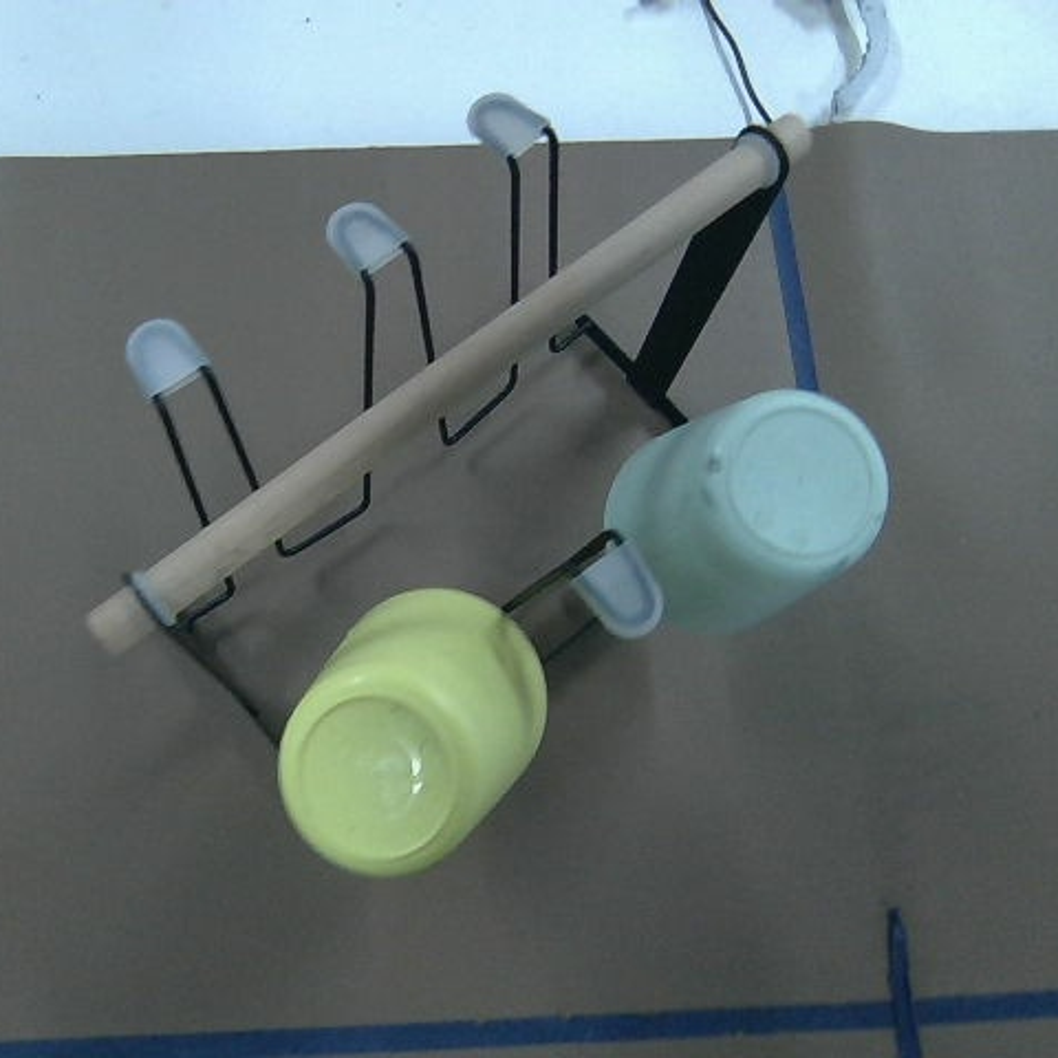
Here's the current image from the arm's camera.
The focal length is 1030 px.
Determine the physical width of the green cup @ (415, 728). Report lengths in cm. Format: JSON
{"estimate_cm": 6}
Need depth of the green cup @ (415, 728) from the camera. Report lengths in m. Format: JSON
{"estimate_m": 0.27}
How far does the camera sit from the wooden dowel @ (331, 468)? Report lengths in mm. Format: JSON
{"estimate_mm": 280}
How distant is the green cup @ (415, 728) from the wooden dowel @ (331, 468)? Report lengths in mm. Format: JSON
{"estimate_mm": 74}
